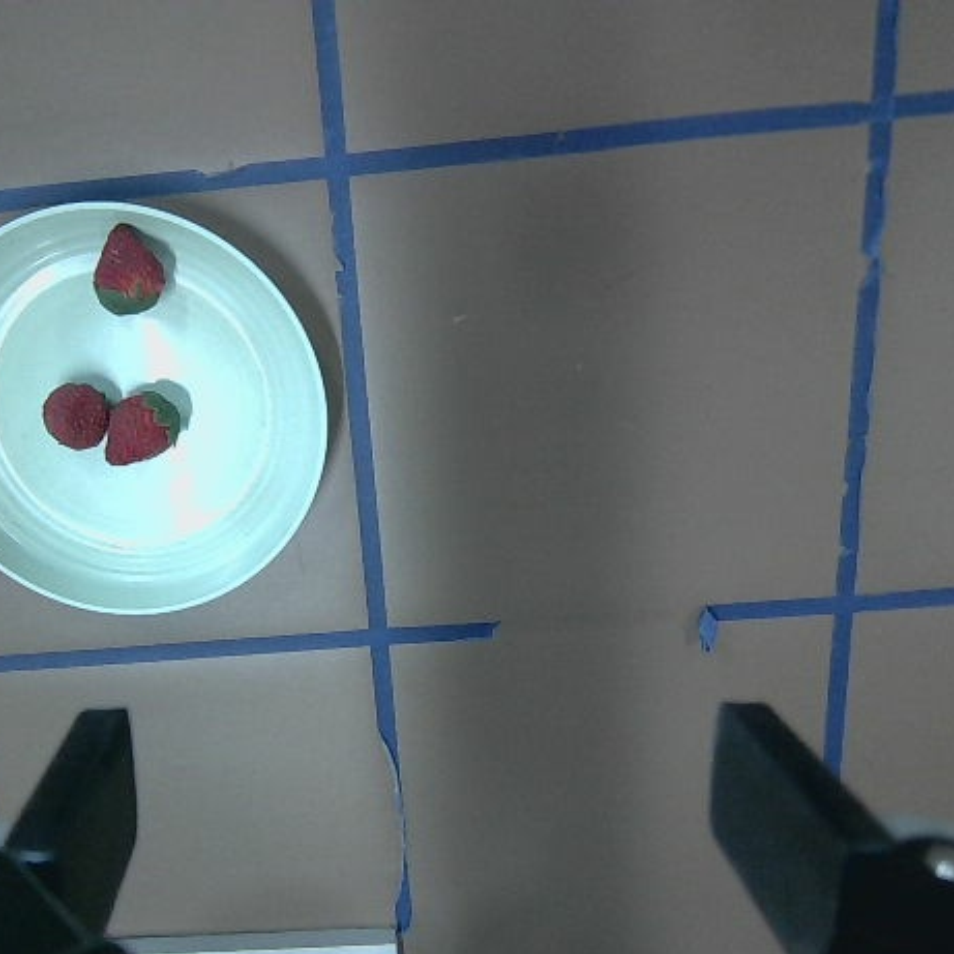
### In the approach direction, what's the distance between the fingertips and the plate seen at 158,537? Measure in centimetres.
32.0 centimetres.

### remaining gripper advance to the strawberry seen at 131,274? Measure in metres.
0.281 metres.

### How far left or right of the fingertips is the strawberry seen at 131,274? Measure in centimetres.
Left 11.3 centimetres.

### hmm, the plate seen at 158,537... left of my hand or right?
Left.

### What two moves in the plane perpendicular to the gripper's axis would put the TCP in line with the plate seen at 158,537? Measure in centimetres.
Left 11.5 centimetres, down 5.0 centimetres.

